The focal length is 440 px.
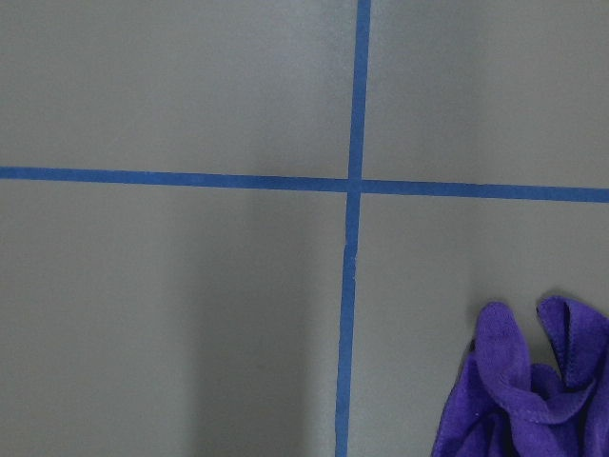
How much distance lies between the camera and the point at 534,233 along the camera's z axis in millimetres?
316

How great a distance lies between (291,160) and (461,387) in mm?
206

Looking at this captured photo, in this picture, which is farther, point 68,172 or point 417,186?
point 68,172

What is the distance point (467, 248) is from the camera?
31.9 centimetres

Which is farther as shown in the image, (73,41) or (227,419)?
(73,41)

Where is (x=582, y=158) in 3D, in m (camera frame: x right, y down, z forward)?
(0.198, -0.049, 0.314)

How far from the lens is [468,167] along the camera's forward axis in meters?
0.322

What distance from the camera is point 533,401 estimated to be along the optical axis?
0.842 ft

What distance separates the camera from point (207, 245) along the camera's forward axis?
0.337 m

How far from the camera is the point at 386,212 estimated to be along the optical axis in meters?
0.326

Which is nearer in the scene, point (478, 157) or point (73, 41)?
point (478, 157)

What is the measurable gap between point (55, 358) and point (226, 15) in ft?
0.985

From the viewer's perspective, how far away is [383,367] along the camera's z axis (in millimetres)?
322

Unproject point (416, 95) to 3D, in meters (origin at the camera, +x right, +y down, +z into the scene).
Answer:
(0.082, -0.098, 0.327)

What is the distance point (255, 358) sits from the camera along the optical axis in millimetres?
331

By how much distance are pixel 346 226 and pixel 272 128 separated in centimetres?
9.4

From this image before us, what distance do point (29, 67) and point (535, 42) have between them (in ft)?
1.291

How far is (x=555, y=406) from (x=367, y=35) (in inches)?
11.21

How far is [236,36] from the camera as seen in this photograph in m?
0.341

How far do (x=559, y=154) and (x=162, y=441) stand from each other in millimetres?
363

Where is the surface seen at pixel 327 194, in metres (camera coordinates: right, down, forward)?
(0.017, -0.024, 0.330)
